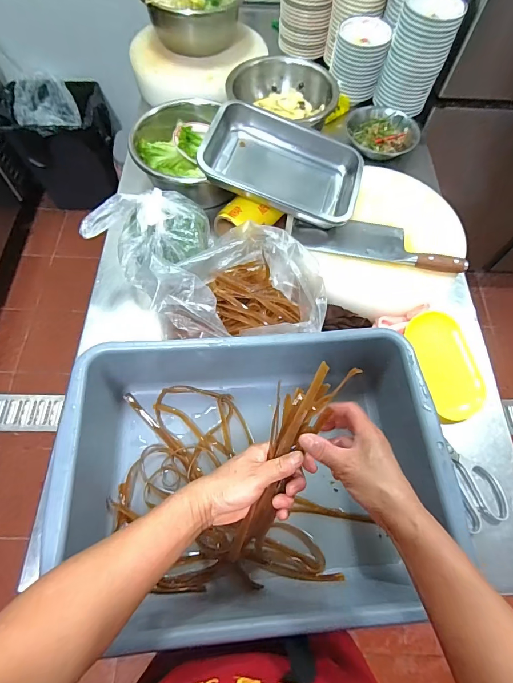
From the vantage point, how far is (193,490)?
1.219ft

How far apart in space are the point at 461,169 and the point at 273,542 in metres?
1.691

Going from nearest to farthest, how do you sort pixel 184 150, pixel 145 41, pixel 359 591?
pixel 359 591 < pixel 184 150 < pixel 145 41

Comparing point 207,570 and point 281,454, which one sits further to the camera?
point 207,570

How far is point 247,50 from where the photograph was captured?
892 millimetres

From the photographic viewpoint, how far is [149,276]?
0.559m

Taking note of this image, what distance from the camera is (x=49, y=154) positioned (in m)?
1.364

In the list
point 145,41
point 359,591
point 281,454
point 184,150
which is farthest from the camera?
point 145,41

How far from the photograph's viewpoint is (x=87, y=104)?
1.322m

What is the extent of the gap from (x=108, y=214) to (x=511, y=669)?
0.711m

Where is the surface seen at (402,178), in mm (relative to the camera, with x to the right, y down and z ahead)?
(306, -341, 739)

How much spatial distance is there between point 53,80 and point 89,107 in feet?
0.486

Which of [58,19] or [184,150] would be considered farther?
[58,19]

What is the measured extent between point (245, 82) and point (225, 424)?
2.508 feet

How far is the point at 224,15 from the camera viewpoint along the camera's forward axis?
815 millimetres

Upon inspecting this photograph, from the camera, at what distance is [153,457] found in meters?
0.576

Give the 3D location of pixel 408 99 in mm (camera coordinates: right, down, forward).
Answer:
(368, -586, 856)

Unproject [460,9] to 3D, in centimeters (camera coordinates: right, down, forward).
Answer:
(40.6, -66.0, 70.3)

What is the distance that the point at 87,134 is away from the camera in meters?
1.302

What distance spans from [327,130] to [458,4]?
0.338m

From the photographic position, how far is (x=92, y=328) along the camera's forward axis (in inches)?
26.94

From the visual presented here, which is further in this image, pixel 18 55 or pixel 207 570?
pixel 18 55

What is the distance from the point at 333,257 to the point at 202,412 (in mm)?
373
